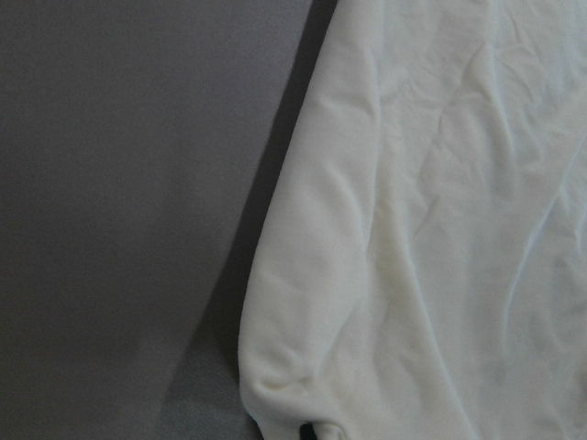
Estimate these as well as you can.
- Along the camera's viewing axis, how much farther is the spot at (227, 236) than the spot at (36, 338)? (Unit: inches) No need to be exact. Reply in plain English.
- Estimated 1 in.
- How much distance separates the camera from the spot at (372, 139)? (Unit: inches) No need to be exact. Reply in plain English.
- Depth: 7 in.
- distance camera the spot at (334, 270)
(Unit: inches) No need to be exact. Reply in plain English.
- It's roughly 6 in from the lens.
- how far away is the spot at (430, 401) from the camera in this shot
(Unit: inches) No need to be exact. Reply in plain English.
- Its depth is about 8 in.
